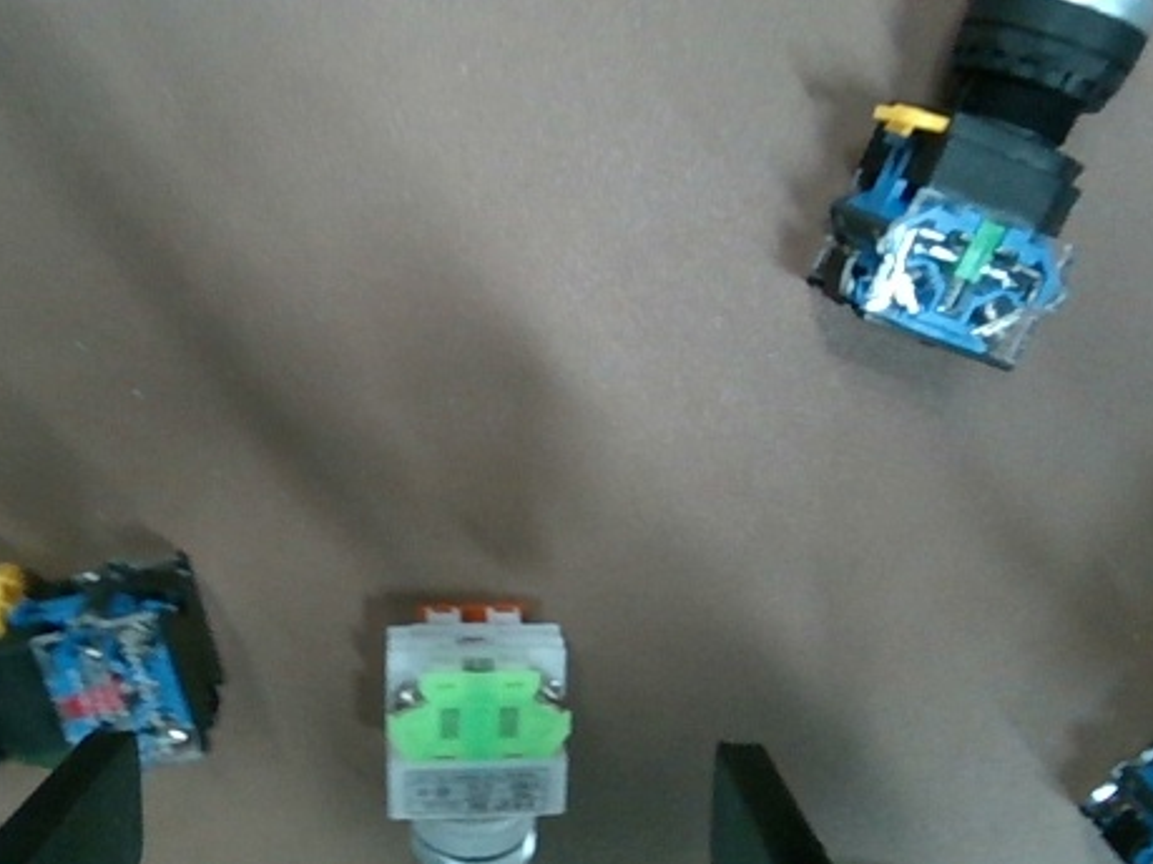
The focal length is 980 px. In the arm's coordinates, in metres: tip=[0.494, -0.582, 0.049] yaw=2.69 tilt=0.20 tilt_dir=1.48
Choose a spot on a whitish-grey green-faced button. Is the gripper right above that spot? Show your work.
Whitish-grey green-faced button: pixel (478, 744)
Spot straight below the gripper: (426, 711)
Error right in the image ≈ 0.010 m
Error up in the image ≈ -0.009 m
Image right, in the arm's axes = (cos(yaw), sin(yaw)) = (cos(2.69), sin(2.69)) = (-0.900, 0.436)
Image up, in the arm's axes = (-sin(yaw), cos(yaw)) = (-0.436, -0.900)
Move = error right × image right + error up × image up = 0.010 × (-0.900, 0.436) + (-0.009) × (-0.436, -0.900) = (-0.005, 0.012) m
New position = tip + move = (0.494, -0.582) + (-0.005, 0.012) = (0.489, -0.570) m
Length of the move = √((-0.005)² + 0.012²) = 0.013 m
Lined up (within 0.02 m)? 0.013 < 0.02, so yes
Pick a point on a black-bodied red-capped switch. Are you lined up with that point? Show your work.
Black-bodied red-capped switch: pixel (998, 131)
Spot straight below the gripper: (426, 711)
Error right in the image ≈ 0.098 m
Error up in the image ≈ 0.107 m
Image right, in the arm's axes = (cos(yaw), sin(yaw)) = (cos(2.69), sin(2.69)) = (-0.900, 0.436)
Image up, in the arm's axes = (-sin(yaw), cos(yaw)) = (-0.436, -0.900)
Move = error right × image right + error up × image up = 0.098 × (-0.900, 0.436) + 0.107 × (-0.436, -0.900) = (-0.135, -0.054) m
New position = tip + move = (0.494, -0.582) + (-0.135, -0.054) = (0.359, -0.636) m
Length of the move = √((-0.135)² + (-0.054)²) = 0.145 m
Lined up (within 0.02 m)? 0.145 ≥ 0.02, so no
